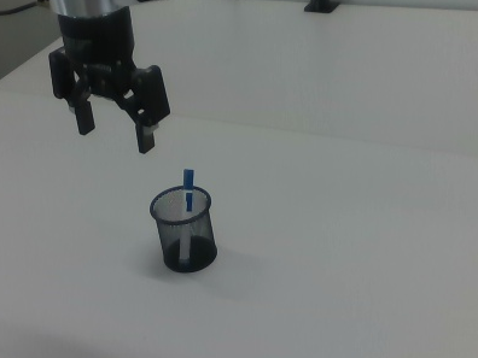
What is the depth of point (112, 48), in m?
0.760
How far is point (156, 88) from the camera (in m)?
0.781
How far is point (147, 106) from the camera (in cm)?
77.9
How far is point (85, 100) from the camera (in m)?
0.860
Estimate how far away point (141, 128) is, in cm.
80.9
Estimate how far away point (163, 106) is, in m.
0.795
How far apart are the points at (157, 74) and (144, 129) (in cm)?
6.8
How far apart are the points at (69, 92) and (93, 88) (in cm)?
5.2
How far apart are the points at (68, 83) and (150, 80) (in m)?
0.144
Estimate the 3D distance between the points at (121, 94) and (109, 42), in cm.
6.3
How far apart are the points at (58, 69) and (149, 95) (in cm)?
13.0
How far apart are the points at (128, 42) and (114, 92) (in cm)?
5.6
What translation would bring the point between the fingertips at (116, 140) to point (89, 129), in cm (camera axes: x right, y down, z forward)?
-3.5, -1.4, 2.2
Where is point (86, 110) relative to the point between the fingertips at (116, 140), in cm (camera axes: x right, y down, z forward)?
-3.7, -3.6, 0.8
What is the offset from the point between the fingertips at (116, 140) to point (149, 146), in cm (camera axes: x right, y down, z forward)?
4.1, 0.8, -3.7
